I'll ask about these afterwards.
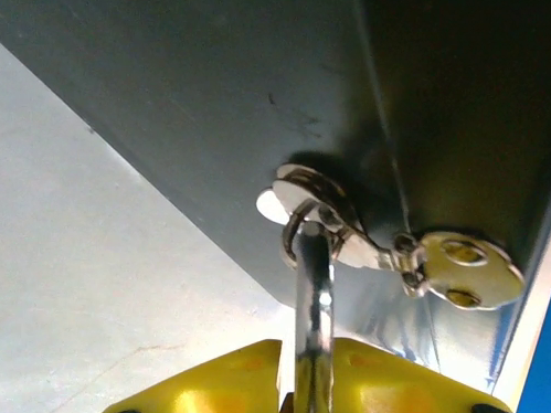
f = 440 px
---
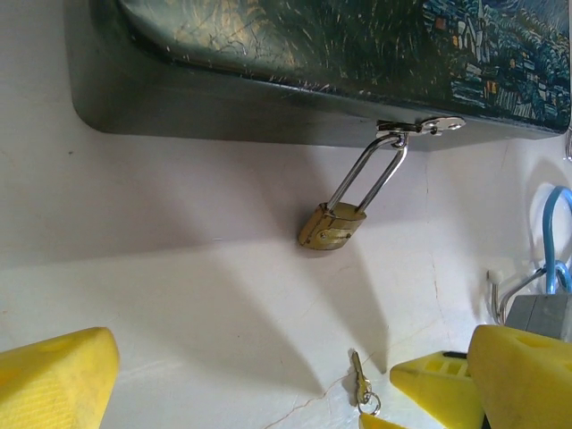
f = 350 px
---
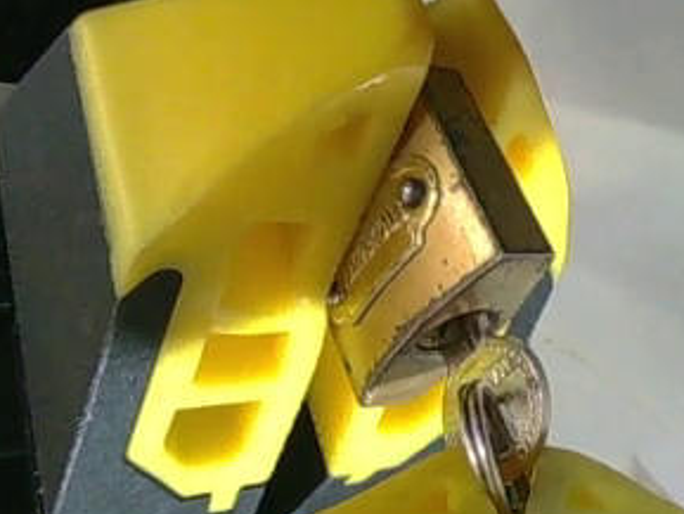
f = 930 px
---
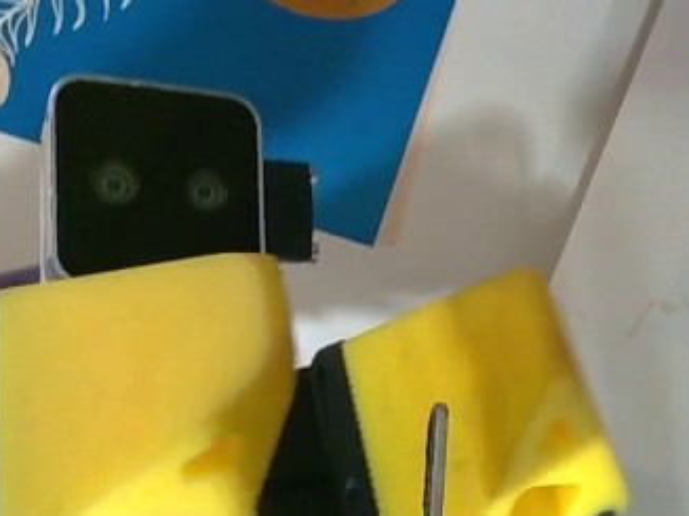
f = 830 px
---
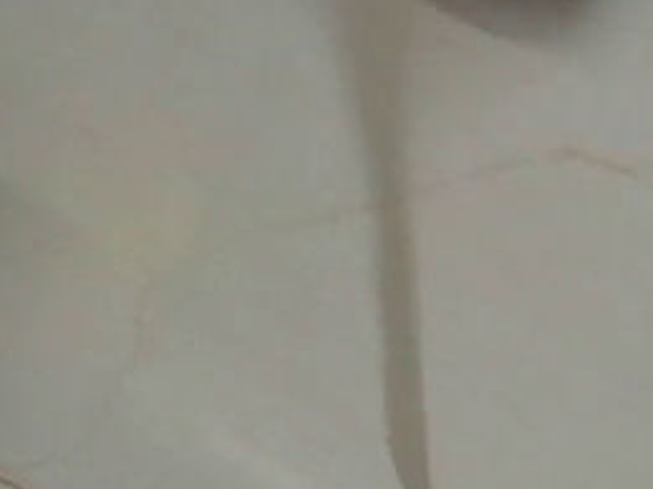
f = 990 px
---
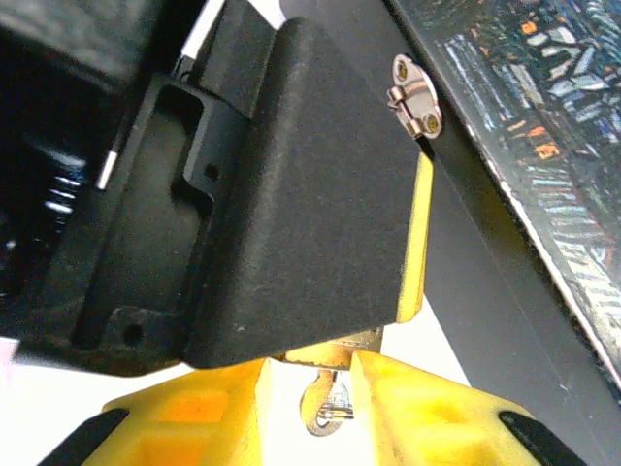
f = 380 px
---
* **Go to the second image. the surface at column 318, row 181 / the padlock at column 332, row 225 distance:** 1.3 inches.
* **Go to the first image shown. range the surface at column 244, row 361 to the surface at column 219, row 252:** 2.5 inches.
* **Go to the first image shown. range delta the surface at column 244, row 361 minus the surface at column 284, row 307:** -4.3 inches.
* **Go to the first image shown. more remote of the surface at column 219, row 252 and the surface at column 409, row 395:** The surface at column 219, row 252.
